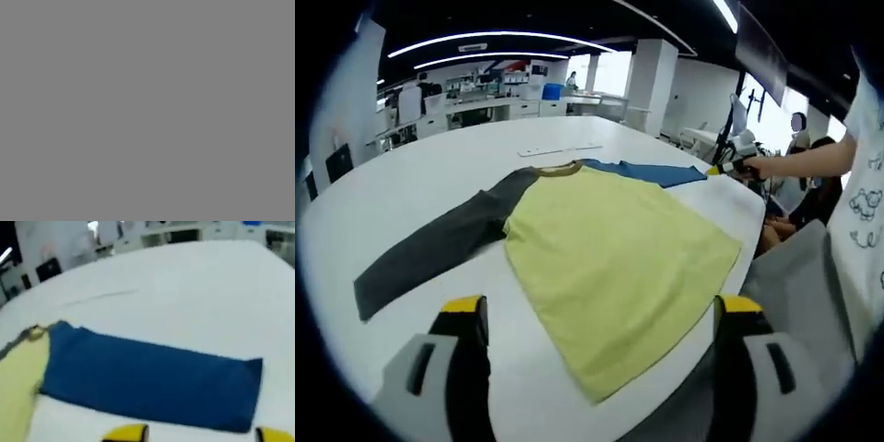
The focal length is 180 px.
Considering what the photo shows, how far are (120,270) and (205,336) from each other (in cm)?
52.5

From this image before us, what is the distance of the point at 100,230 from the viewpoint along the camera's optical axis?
221.2cm

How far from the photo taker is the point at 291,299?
260mm

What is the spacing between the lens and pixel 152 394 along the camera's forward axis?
187mm

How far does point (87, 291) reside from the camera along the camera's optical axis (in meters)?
0.563

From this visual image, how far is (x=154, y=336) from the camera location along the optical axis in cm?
27.3

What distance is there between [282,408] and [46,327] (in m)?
0.502

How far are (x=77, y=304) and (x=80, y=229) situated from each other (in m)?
3.056

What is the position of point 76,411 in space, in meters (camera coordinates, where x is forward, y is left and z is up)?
(0.200, 0.096, -0.095)

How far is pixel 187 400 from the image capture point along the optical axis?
16.9 cm

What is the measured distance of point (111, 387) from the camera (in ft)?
0.700

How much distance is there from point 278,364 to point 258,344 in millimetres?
42

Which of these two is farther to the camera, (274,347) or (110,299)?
(110,299)

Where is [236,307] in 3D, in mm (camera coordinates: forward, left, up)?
(279, -152, 44)

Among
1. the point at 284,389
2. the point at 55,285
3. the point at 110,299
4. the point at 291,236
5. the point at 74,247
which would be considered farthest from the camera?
the point at 74,247

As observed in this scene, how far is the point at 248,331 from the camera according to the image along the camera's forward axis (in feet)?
0.736

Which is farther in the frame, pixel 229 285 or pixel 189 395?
pixel 229 285

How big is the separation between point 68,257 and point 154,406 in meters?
3.065

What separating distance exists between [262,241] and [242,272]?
196.8 cm

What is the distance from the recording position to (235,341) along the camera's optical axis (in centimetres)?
21.6

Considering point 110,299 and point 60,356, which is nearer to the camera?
point 60,356

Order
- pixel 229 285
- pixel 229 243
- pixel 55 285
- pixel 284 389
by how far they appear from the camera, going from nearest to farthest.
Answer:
pixel 284 389
pixel 229 285
pixel 229 243
pixel 55 285

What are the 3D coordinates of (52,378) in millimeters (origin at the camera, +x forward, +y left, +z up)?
(259, 163, -71)
